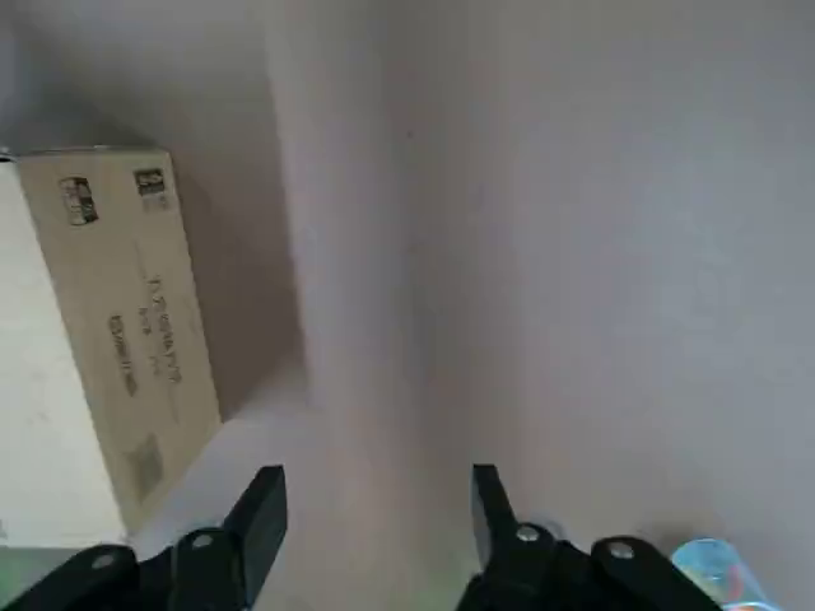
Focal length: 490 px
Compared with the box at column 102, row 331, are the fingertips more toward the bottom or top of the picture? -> The fingertips are closer to the bottom edge than the box at column 102, row 331.
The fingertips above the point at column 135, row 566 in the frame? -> Yes.
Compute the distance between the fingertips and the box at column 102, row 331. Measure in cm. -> Looks like 36.8 cm.
